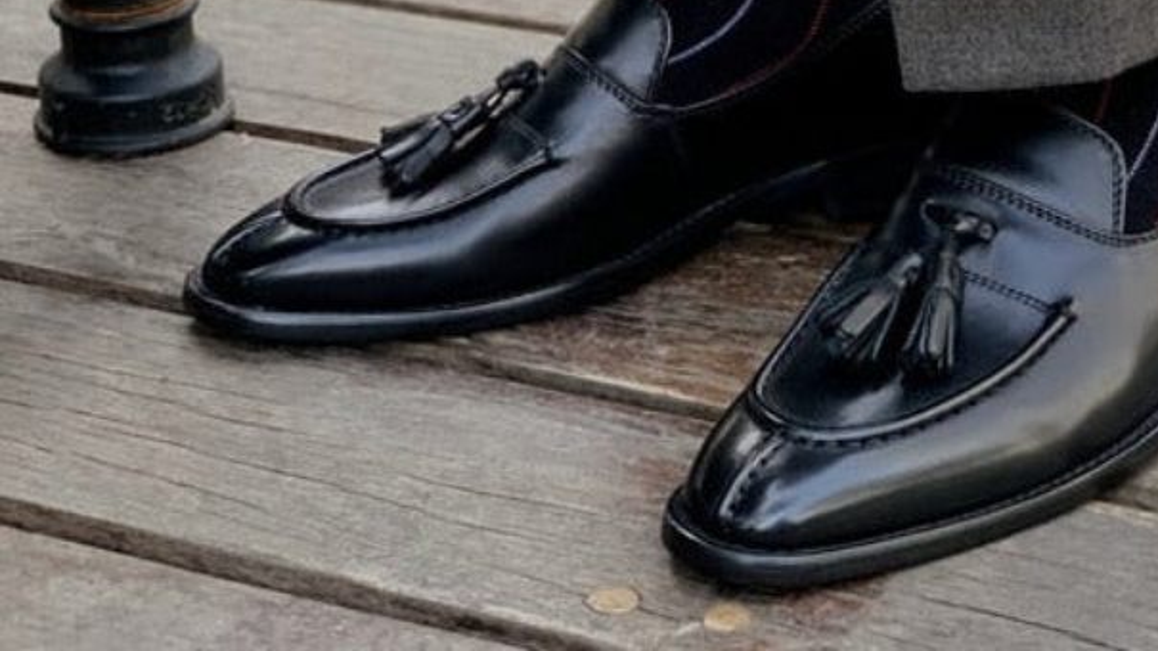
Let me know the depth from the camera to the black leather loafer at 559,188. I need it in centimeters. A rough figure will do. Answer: 160
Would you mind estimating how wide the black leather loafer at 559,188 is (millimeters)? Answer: 87
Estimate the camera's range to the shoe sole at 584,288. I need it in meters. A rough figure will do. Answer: 1.61
